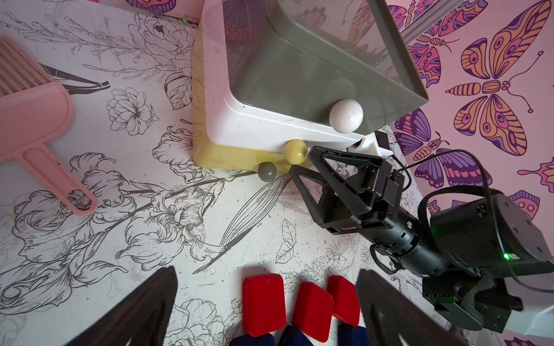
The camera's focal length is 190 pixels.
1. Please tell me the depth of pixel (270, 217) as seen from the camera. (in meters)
0.308 meters, roughly.
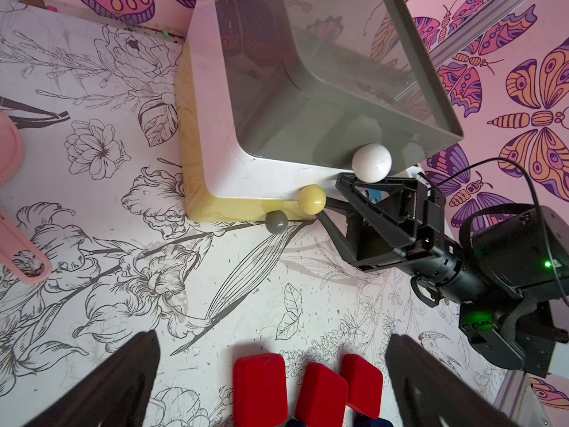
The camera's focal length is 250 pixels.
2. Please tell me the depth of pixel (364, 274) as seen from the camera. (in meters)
0.415 meters, roughly.
